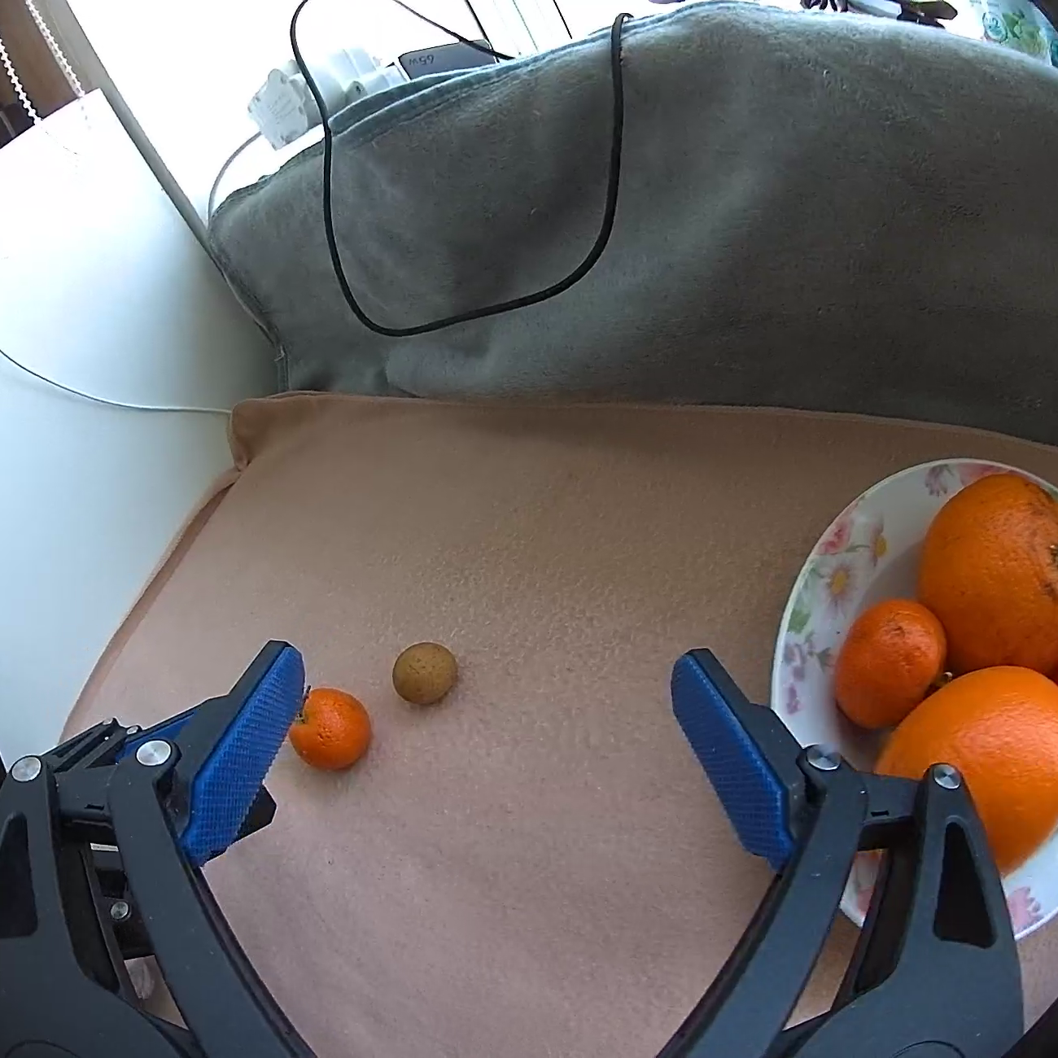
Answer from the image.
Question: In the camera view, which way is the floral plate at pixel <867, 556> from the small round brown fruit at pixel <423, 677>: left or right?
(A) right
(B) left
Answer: A

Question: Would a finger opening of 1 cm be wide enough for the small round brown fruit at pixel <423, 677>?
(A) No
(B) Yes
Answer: A

